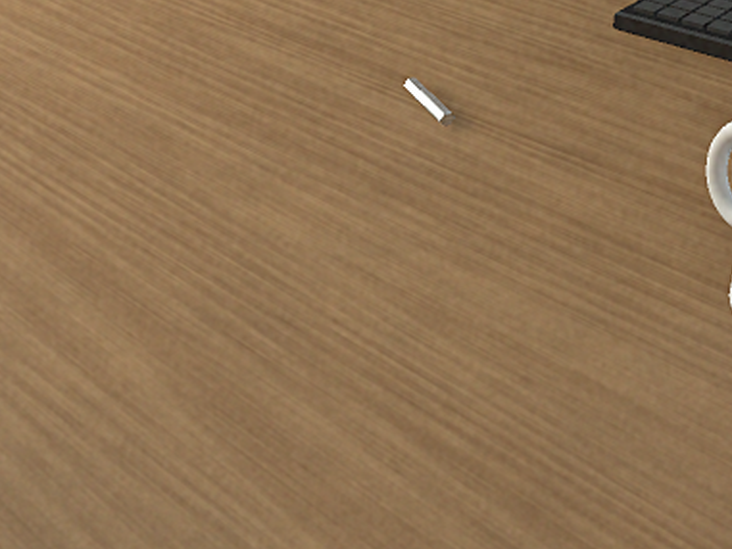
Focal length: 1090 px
Query: Estimate how far from the lens the spot at pixel x=43, y=141 is. Answer in inches. Digits only.
Result: 25.8
Query: what is distance of the spot at pixel x=696, y=25 to the camera
Answer in inches. Digits only.
Result: 29.8
Query: I'm trying to figure out if the spot at pixel x=711, y=212 or the spot at pixel x=615, y=31 is closer to the camera. Which?
Result: spot at pixel x=711, y=212
Query: Figure out whether the spot at pixel x=650, y=267 or the spot at pixel x=598, y=85 is nearer the camera.
Result: spot at pixel x=650, y=267
Query: how far is it the spot at pixel x=43, y=141 to the spot at pixel x=650, y=267
Answer in inches. Digits only.
Result: 14.2
Query: What's the distance to the spot at pixel x=266, y=231 from the camera position in inches? Digits only.
Result: 22.4
